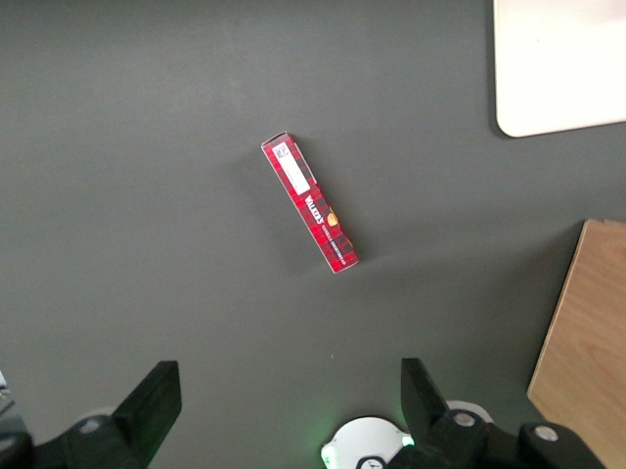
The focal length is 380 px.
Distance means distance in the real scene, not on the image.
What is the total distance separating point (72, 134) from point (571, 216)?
83.8cm

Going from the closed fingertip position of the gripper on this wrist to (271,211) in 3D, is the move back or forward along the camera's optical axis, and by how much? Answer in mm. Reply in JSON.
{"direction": "forward", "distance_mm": 478}

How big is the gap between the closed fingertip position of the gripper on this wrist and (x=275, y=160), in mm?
399

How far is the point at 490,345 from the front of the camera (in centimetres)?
70.7

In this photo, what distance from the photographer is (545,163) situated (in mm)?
616

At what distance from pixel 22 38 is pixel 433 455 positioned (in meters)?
0.76

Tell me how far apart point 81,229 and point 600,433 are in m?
0.87

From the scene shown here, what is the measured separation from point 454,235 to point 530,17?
0.34m

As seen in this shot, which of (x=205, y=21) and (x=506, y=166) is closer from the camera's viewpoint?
(x=205, y=21)

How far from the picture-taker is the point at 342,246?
0.57 m

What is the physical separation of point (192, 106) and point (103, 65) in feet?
0.48

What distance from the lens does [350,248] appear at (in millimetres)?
575

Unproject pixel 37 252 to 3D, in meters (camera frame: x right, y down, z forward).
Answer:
(-0.490, 0.023, 0.664)

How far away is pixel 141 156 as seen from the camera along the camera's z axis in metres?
0.62

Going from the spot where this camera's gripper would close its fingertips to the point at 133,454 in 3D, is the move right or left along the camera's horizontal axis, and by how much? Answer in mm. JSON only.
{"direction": "left", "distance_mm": 30}

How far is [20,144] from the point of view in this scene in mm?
614

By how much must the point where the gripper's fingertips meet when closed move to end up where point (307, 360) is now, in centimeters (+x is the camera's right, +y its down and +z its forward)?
(-0.3, 17.6, 55.5)

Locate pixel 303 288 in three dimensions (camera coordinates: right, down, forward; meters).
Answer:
(-0.022, 0.088, 0.679)

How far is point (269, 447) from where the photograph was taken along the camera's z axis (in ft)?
2.55

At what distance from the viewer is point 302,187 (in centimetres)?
54.0

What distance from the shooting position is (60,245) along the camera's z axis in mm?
660

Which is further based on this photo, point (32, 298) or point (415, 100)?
point (32, 298)

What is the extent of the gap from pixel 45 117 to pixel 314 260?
0.49 meters

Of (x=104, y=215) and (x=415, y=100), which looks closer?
(x=415, y=100)

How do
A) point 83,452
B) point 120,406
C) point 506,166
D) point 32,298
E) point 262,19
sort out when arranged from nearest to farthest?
point 83,452, point 120,406, point 262,19, point 506,166, point 32,298

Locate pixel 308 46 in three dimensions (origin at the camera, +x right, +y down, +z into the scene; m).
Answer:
(-0.011, -0.293, 0.572)

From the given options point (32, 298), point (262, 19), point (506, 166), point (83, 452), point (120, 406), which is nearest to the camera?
point (83, 452)
